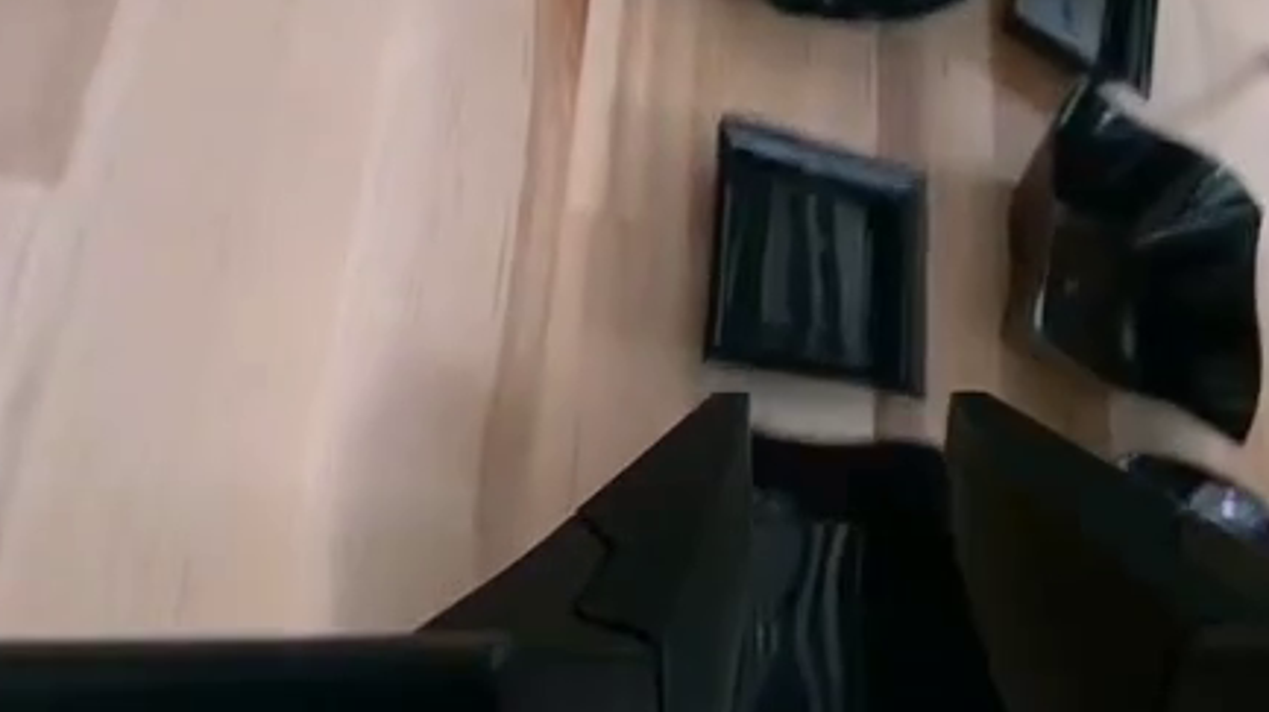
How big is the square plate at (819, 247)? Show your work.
True size ≈ 6.0 cm
Edges: (813, 373), (828, 145)
Size in pixels = √((828 - 813)² + (373 - 145)²) = 228 px
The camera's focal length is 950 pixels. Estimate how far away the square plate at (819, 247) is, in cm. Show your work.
Distance = focal length × true size / size in pixels = 950 × 6.0 / 228 = 25.0 cm
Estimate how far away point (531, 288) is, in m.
0.214
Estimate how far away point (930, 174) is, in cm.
28.3
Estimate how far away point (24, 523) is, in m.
0.158
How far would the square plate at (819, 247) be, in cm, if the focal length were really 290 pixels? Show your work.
Distance = focal length × true size / size in pixels = 290 × 6.0 / 228 = 7.6 cm
